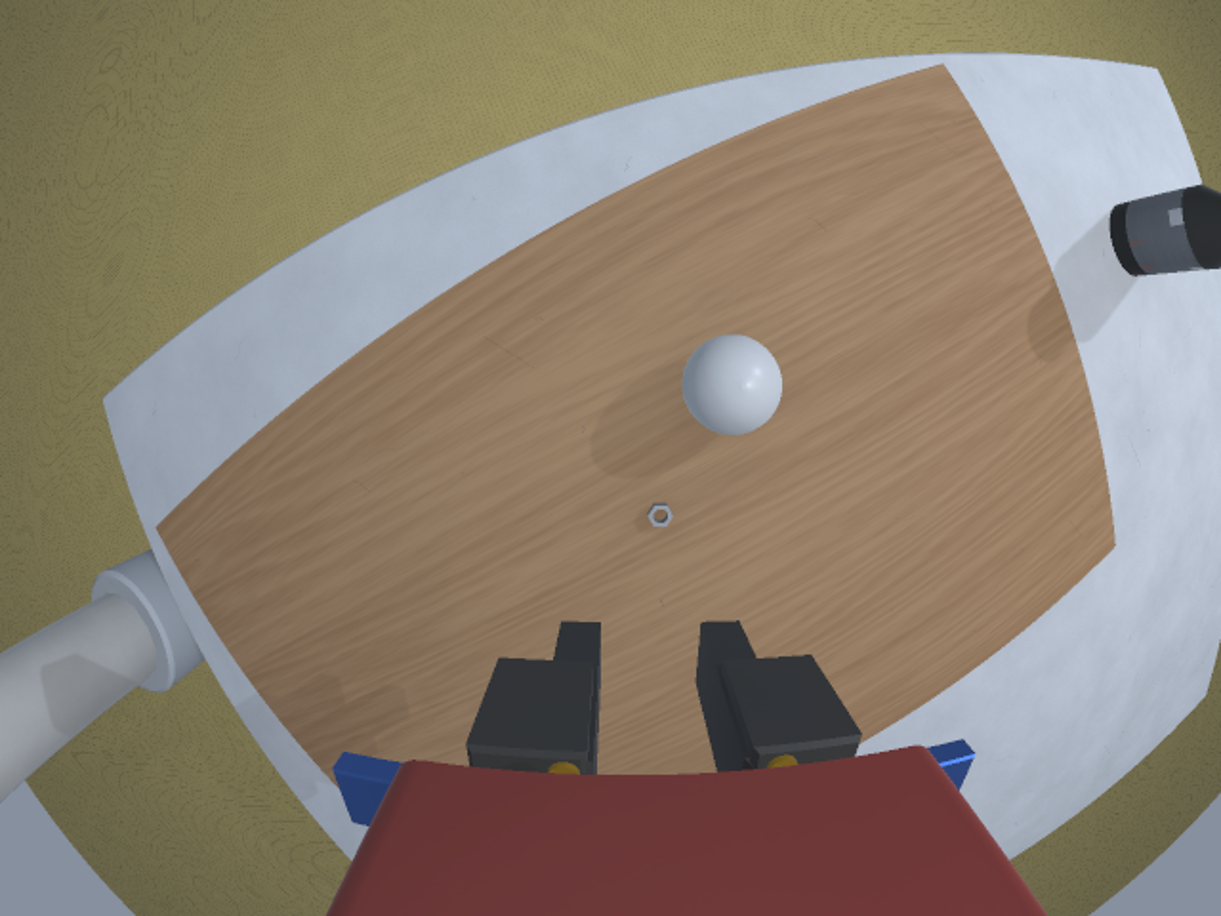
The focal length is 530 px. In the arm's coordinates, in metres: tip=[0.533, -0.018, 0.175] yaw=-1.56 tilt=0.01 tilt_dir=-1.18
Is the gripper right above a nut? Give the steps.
Nut: at (659, 521)
Spot straight below the gripper: (633, 532)
Offset right in the image ≈ 0.011 m
Offset up in the image ≈ 0.006 m
Image right, in the arm's axes = (cos(yaw), sin(yaw)) = (cos(-1.56), sin(-1.56)) = (0.011, -1.000)
Image up, in the arm's axes = (-sin(yaw), cos(yaw)) = (1.000, 0.011)
Move = offset right × image right + offset up × image up = 0.011 × (0.011, -1.000) + 0.006 × (1.000, 0.011) = (0.006, -0.011) m
New position = tip + move = (0.533, -0.018) + (0.006, -0.011) = (0.539, -0.029) m
Distance to move = √(0.006² + (-0.011)²) = 0.013 m
Lined up (within 0.02 m)? 0.013 < 0.02, so yes
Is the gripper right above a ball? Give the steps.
Ball: at (731, 384)
Spot straight below the gripper: (633, 532)
Offset right in the image ≈ 0.032 m
Offset up in the image ≈ 0.068 m
Image right, in the arm's axes = (cos(yaw), sin(yaw)) = (cos(-1.56), sin(-1.56)) = (0.011, -1.000)
Image up, in the arm's axes = (-sin(yaw), cos(yaw)) = (1.000, 0.011)
Move = offset right × image right + offset up × image up = 0.032 × (0.011, -1.000) + 0.068 × (1.000, 0.011) = (0.068, -0.031) m
New position = tip + move = (0.533, -0.018) + (0.068, -0.031) = (0.601, -0.049) m
Distance to move = √(0.068² + (-0.031)²) = 0.075 m
Lined up (within 0.02 m)? 0.075 ≥ 0.02, so no
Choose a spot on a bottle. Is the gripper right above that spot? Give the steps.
Bottle: at (1149, 235)
Spot straight below the gripper: (633, 532)
Offset right in the image ≈ 0.304 m
Offset up in the image ≈ 0.176 m
Image right, in the arm's axes = (cos(yaw), sin(yaw)) = (cos(-1.56), sin(-1.56)) = (0.011, -1.000)
Image up, in the arm's axes = (-sin(yaw), cos(yaw)) = (1.000, 0.011)
Move = offset right × image right + offset up × image up = 0.304 × (0.011, -1.000) + 0.176 × (1.000, 0.011) = (0.179, -0.302) m
New position = tip + move = (0.533, -0.018) + (0.179, -0.302) = (0.712, -0.320) m
Distance to move = √(0.179² + (-0.302)²) = 0.351 m
Lined up (within 0.02 m)? 0.351 ≥ 0.02, so no
